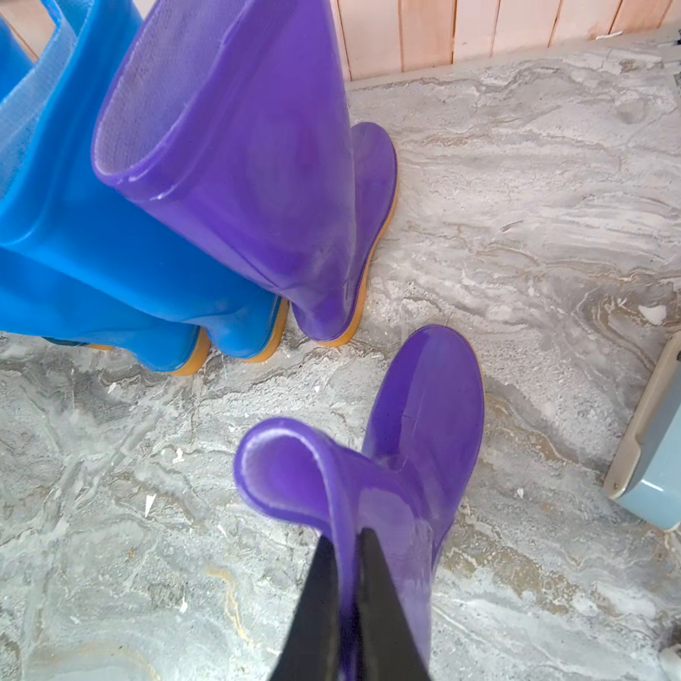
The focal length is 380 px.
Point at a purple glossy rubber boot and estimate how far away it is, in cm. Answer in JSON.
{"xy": [226, 143], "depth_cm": 16.5}
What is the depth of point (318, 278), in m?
0.278
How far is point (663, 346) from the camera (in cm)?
32.9
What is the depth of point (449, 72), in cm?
47.7
